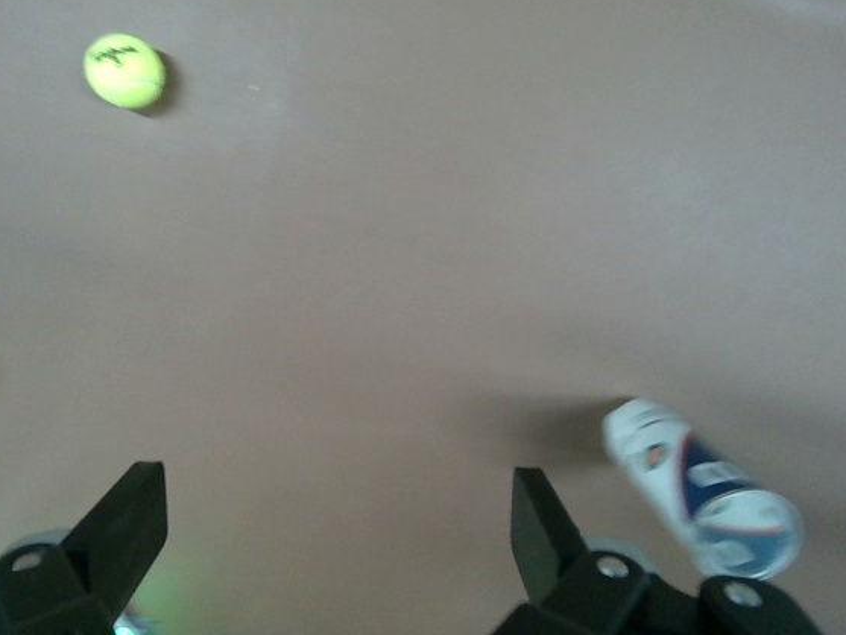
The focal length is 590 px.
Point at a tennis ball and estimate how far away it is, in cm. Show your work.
Location: (123, 69)
Edges: (100, 95), (149, 46)
Apparent size = √((149 - 100)² + (95 - 46)²) = 69 px
Real size ≈ 6.8 cm
Distance from the camera = focal length × real size / apparent size = 590 × 6.8 / 69 = 58.1 cm
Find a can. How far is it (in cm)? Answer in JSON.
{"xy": [741, 529], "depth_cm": 42.4}
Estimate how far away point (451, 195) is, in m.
0.62
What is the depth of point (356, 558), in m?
0.68
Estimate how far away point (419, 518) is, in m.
0.67
